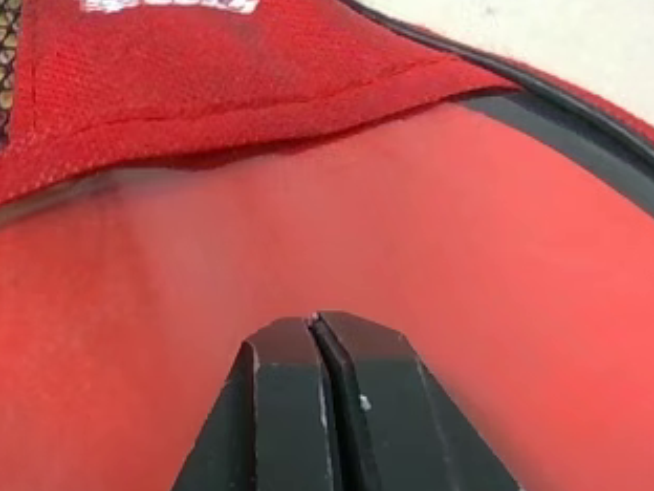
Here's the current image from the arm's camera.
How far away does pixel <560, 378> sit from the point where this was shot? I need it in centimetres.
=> 11.0 centimetres.
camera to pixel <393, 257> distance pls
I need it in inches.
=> 4.7 inches.
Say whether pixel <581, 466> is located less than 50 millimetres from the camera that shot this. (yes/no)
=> No.
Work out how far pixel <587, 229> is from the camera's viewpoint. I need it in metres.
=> 0.124 metres.
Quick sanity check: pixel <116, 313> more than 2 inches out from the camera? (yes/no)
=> Yes.
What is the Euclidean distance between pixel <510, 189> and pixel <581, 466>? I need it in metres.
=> 0.045 metres.
